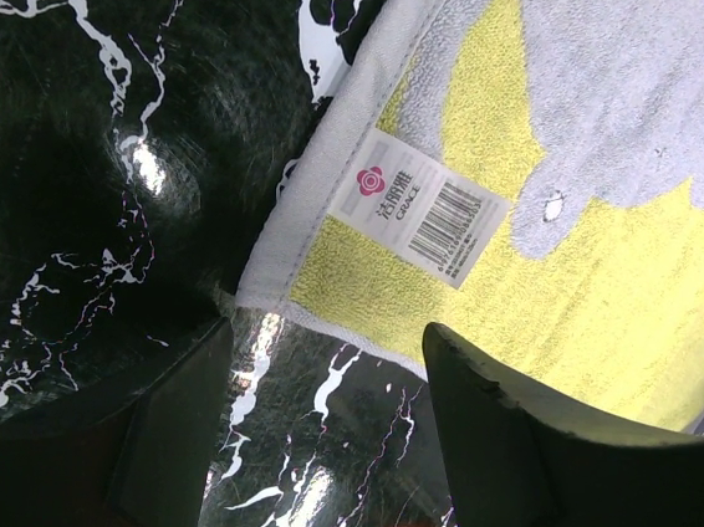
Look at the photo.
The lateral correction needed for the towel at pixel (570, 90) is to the right.
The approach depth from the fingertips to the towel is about 0.09 meters.
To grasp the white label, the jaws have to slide right.
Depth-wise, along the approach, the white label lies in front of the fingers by 0.03 meters.
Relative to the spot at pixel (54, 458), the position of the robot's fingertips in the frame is higher.
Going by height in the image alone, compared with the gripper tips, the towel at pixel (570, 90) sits higher.
